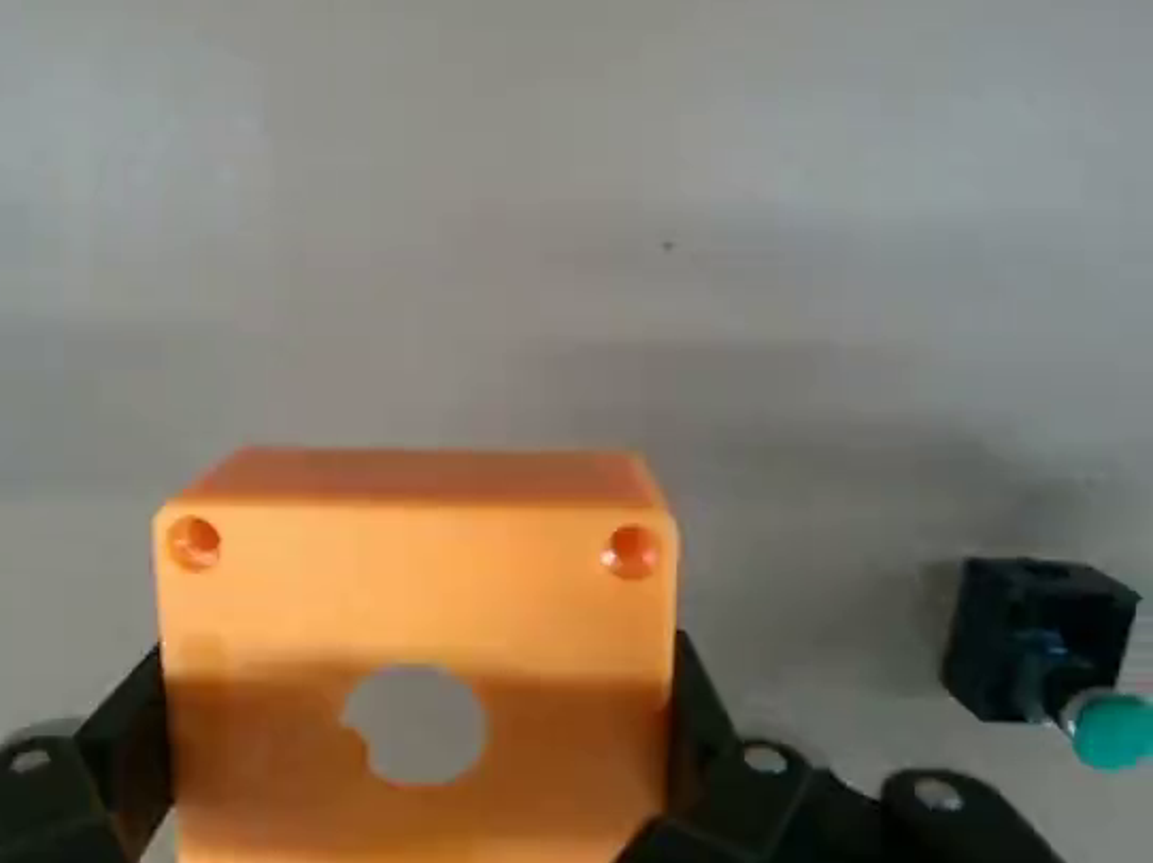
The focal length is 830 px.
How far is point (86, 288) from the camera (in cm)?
37.4
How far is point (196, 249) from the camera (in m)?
0.374
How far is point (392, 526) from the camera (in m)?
0.119
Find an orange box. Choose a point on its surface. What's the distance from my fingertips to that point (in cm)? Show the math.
Where the fingertips would meet: at (432, 649), depth ≈ 15.6 cm
Orange box: at (313, 570), depth ≈ 12.0 cm
Forward = object depth - fingertip depth = 12.0 - 15.6 = -3.6 cm
Right of the fingertips ≈ -1.5 cm
Down from the fingertips ≈ -2.3 cm
Straight-line distance = sqrt(forward^2 + right^2 + down^2) = sqrt((-3.6)^2 + (-1.5)^2 + (-2.3)^2) = 4.5 cm
